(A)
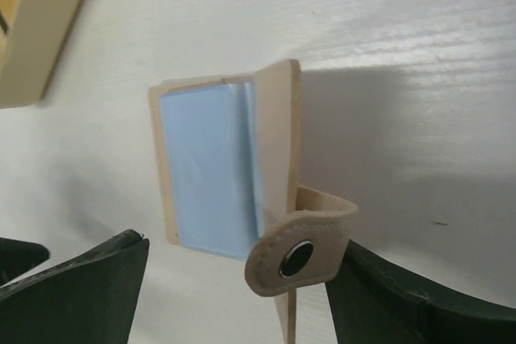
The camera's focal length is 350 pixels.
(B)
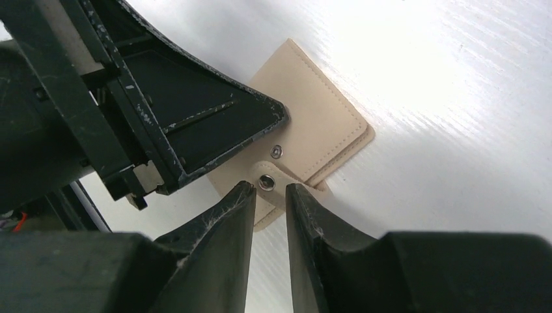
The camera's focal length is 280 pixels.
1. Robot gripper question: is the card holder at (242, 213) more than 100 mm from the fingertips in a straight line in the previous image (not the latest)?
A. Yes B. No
B. No
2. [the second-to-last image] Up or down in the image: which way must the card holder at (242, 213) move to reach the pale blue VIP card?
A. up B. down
A. up
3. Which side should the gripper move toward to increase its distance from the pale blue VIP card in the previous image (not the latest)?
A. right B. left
A. right
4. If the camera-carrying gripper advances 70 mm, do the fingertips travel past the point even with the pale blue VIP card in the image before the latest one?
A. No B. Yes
A. No
